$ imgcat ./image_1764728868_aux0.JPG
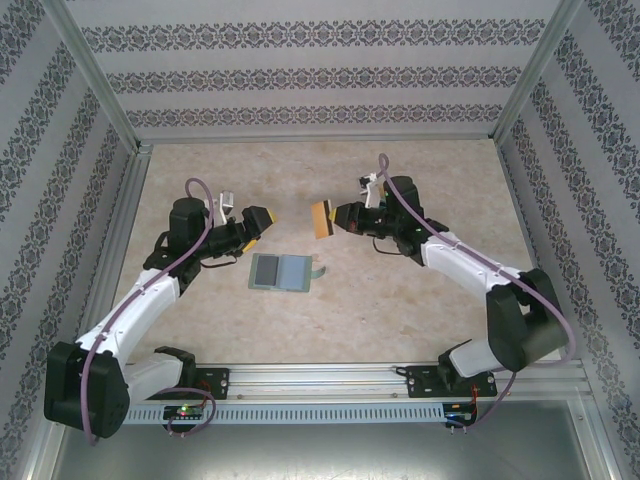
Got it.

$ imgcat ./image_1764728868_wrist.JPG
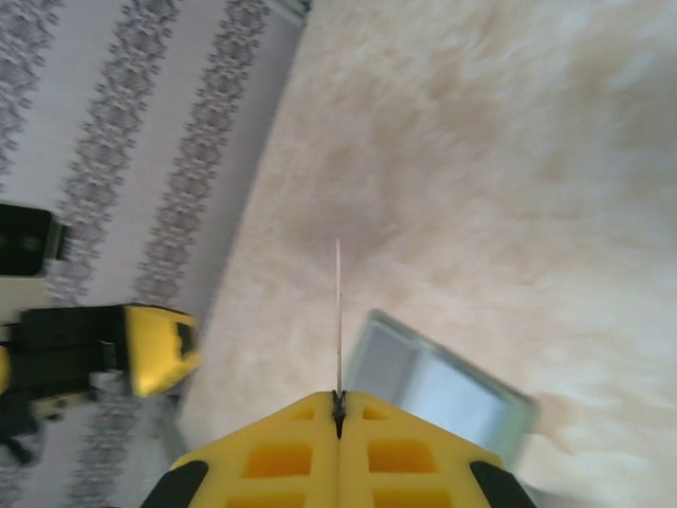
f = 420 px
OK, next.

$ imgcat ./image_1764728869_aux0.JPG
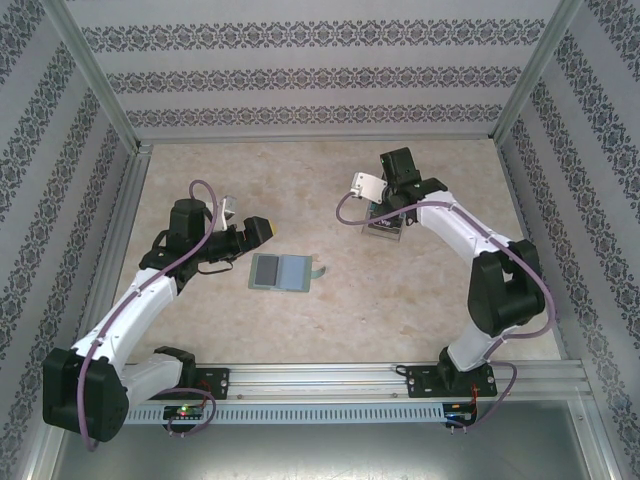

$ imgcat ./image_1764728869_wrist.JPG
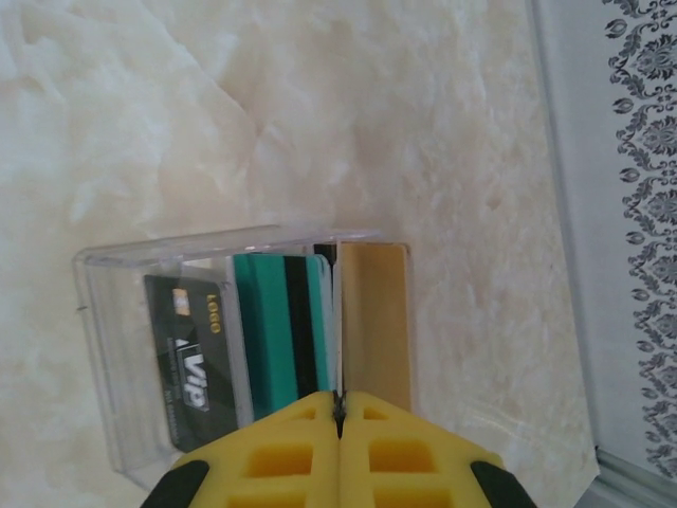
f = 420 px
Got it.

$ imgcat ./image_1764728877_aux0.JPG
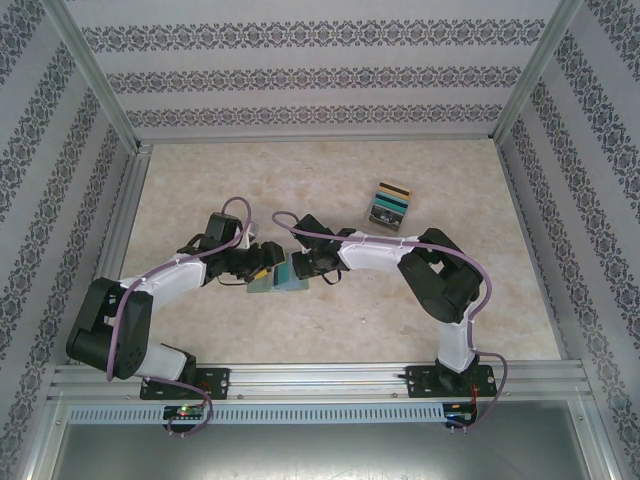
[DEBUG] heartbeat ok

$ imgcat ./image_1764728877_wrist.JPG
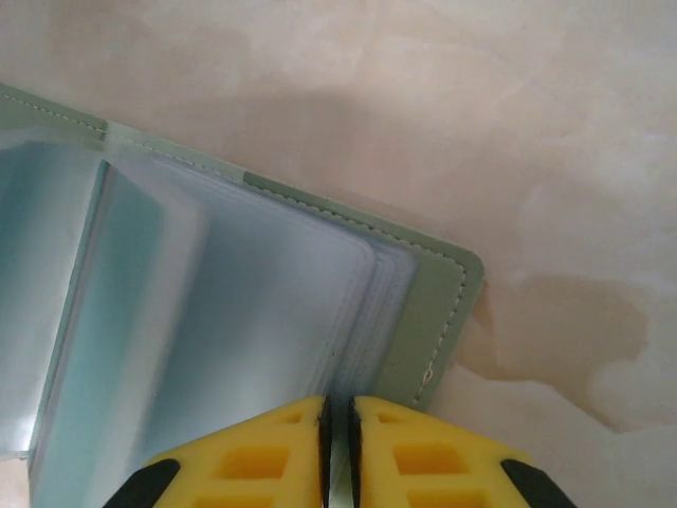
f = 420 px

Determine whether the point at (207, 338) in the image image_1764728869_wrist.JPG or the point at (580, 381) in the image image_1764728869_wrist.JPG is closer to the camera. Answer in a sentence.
Of the point at (207, 338) in the image image_1764728869_wrist.JPG and the point at (580, 381) in the image image_1764728869_wrist.JPG, nearest the camera position is the point at (207, 338) in the image image_1764728869_wrist.JPG.
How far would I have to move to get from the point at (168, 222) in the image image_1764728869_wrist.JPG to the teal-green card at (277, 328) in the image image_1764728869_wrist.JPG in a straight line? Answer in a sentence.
The distance separating the point at (168, 222) in the image image_1764728869_wrist.JPG and the teal-green card at (277, 328) in the image image_1764728869_wrist.JPG is roughly 7.5cm.
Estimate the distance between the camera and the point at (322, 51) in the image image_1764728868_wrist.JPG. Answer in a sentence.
The distance between the lens and the point at (322, 51) in the image image_1764728868_wrist.JPG is 58.0cm.
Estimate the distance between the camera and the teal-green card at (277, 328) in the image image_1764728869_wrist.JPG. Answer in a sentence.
The teal-green card at (277, 328) in the image image_1764728869_wrist.JPG is at a depth of 17.2cm.
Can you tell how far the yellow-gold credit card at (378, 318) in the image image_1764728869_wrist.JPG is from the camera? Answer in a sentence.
By my estimate, the yellow-gold credit card at (378, 318) in the image image_1764728869_wrist.JPG is 17.9cm from the camera.
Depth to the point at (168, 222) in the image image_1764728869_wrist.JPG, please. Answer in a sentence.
Looking through the camera, the point at (168, 222) in the image image_1764728869_wrist.JPG is about 19.5cm away.
